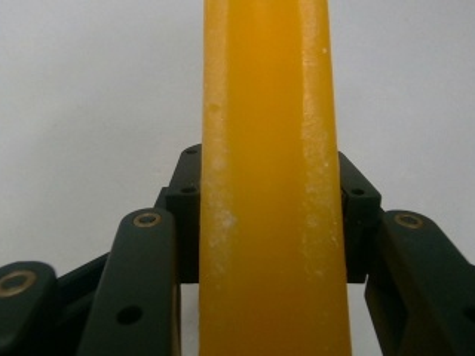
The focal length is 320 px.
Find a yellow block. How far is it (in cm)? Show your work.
Pixel: (272, 266)
Endpoints: (202, 177), (337, 177)
Span in pixels = 337 - 202 = 135 px
True span ≈ 3.2 cm
Distance from the camera = focal length * true span / span in pixels = 320 * 3.2 / 135 = 7.6 cm
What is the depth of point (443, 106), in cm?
19.3
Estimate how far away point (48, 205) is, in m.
0.160
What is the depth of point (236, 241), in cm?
7.2
